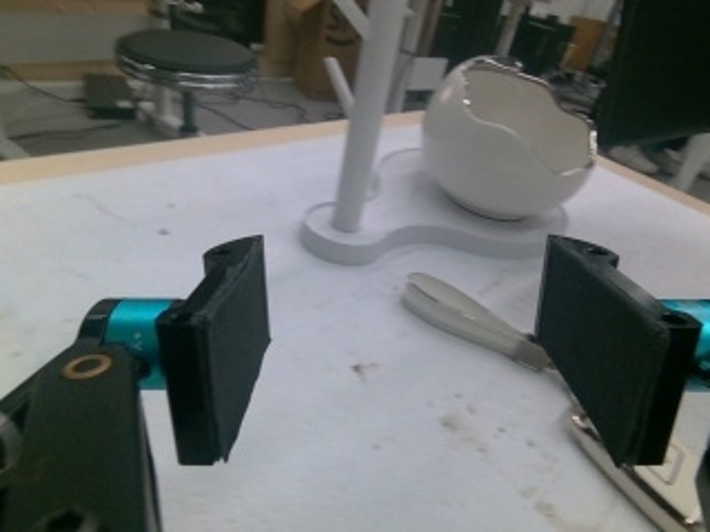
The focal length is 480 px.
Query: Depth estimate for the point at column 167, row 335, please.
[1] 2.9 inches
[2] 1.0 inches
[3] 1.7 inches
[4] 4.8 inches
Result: 1
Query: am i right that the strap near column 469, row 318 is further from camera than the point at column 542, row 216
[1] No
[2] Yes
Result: 1
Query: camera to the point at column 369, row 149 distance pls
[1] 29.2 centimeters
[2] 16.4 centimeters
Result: 1
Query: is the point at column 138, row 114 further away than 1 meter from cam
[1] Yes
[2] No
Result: 1
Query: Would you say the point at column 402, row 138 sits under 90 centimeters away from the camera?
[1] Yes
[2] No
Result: 1
